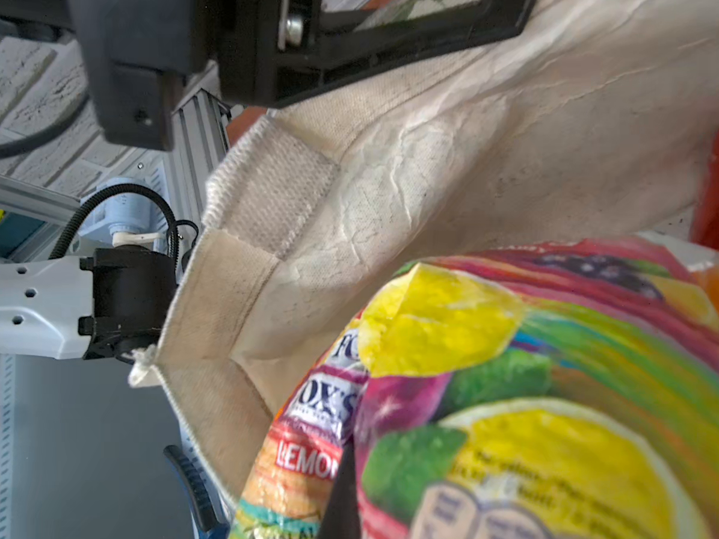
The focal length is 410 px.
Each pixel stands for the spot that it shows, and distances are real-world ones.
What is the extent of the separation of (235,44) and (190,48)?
0.068 feet

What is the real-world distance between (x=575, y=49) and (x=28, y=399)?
30.68 inches

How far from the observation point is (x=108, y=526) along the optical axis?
48.2 centimetres

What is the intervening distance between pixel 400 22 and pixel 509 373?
94 millimetres

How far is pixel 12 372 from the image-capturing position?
654 mm

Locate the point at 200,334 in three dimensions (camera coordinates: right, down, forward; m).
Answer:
(-0.057, 0.021, 0.150)

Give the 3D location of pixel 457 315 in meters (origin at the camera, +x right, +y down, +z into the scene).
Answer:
(0.018, 0.008, 0.075)

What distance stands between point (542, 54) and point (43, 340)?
1.144 ft

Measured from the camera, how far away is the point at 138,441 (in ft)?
1.587

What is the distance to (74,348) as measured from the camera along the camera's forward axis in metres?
0.307

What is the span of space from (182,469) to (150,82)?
428 mm

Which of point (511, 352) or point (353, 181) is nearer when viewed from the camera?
point (511, 352)

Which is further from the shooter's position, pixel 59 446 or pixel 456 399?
pixel 59 446

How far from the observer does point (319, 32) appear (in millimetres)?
109

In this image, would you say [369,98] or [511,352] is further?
[369,98]

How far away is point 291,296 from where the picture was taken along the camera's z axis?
16.1 cm

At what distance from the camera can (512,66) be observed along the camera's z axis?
0.411ft

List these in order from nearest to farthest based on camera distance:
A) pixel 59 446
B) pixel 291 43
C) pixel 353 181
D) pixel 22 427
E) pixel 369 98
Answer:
pixel 291 43
pixel 369 98
pixel 353 181
pixel 59 446
pixel 22 427

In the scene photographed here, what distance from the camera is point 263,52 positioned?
9.6 centimetres

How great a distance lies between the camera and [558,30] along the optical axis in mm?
115

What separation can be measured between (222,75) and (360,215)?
7.1 cm

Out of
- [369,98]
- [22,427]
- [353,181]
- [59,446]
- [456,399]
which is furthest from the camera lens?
[22,427]

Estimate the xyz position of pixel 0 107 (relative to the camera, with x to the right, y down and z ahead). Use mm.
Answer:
(-439, -186, 489)
